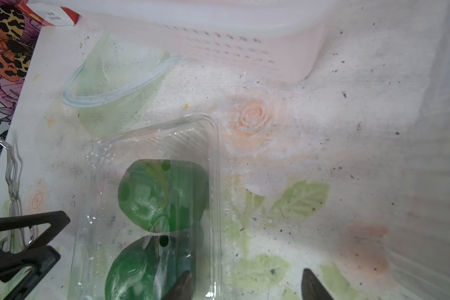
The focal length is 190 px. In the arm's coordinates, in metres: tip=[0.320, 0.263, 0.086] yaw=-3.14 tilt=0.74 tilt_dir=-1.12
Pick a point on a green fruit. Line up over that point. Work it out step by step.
Green fruit: at (163, 192)
Going straight down, the gripper lands at: (278, 248)
Error right in the picture ≈ -0.093 m
Error up in the picture ≈ 0.043 m
Picture right, in the arm's axes = (cos(yaw), sin(yaw)) = (cos(-3.14), sin(-3.14)) = (-1.000, -0.002)
Picture up, in the arm's axes = (-sin(yaw), cos(yaw)) = (0.002, -1.000)
Move = error right * picture right + error up * picture up = -0.093 * (-1.000, -0.002) + 0.043 * (0.002, -1.000) = (0.093, -0.043) m
New position = tip + move = (0.320, 0.263) + (0.093, -0.043) = (0.413, 0.220) m
Distance to move = sqrt(0.093^2 + (-0.043)^2) = 0.102 m
Lined up before the move (within 0.02 m)? 0.102 >= 0.02, so no
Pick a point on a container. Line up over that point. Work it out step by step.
Container: at (183, 138)
Going straight down, the gripper lands at: (278, 248)
Error right in the picture ≈ -0.109 m
Error up in the picture ≈ 0.105 m
Picture right, in the arm's axes = (cos(yaw), sin(yaw)) = (cos(-3.14), sin(-3.14)) = (-1.000, -0.002)
Picture up, in the arm's axes = (-sin(yaw), cos(yaw)) = (0.002, -1.000)
Move = error right * picture right + error up * picture up = -0.109 * (-1.000, -0.002) + 0.105 * (0.002, -1.000) = (0.109, -0.105) m
New position = tip + move = (0.320, 0.263) + (0.109, -0.105) = (0.429, 0.158) m
Distance to move = sqrt(0.109^2 + (-0.105)^2) = 0.151 m
Lined up before the move (within 0.02 m)? 0.151 >= 0.02, so no
